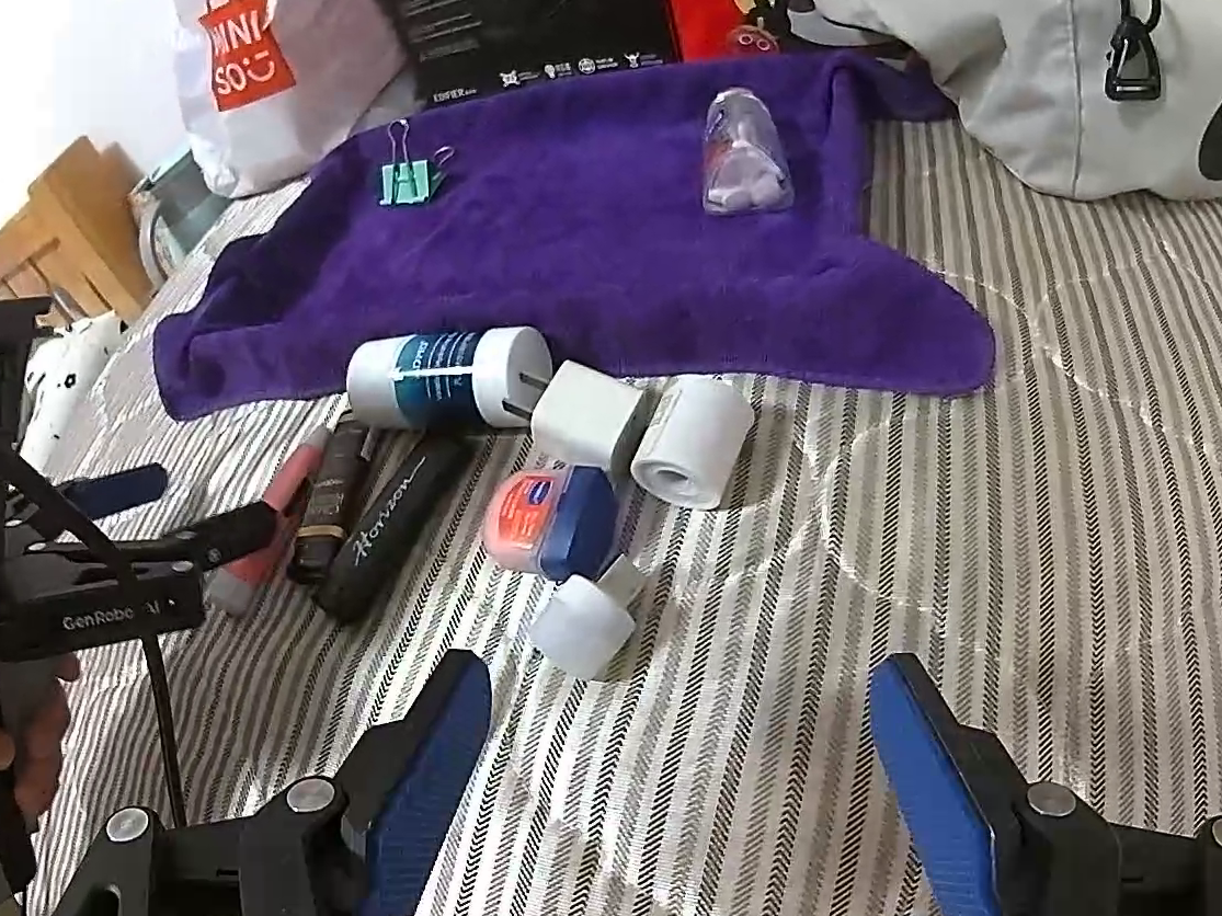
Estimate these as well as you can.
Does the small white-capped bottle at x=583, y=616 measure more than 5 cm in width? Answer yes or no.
no
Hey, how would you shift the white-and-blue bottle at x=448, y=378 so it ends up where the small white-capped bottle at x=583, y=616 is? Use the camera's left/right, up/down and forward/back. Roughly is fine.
right: 5 cm / down: 7 cm / back: 5 cm
